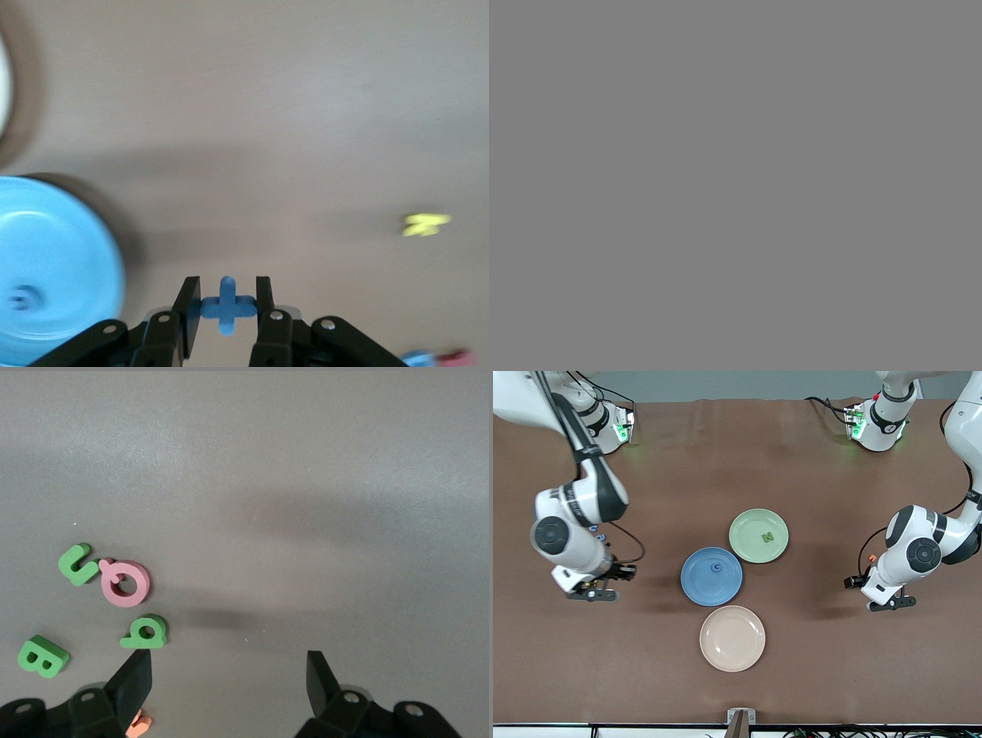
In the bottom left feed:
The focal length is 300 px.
Operator: Find the distance between the spot at (x=68, y=672) and the camera. Use inches. Round it.
Robot: 9
Operator: Report the depth value at the spot at (x=297, y=671). Use inches. Round it.
Robot: 9
Operator: Find the depth of the pink letter at (x=124, y=582). Use inches. Round it.
Robot: 8
Operator: The spot at (x=178, y=488) and the pink letter at (x=124, y=582): distance? Use inches. Round it.
Robot: 3
Operator: So is the spot at (x=178, y=488) further from the camera than 4.8 in, would you say?
Robot: yes
Operator: Say which is more distant from the camera: the spot at (x=86, y=682) or the spot at (x=197, y=492).
Robot: spot at (x=86, y=682)
Operator: distance from camera to the spot at (x=90, y=539)? Use inches. Round it.
Robot: 8
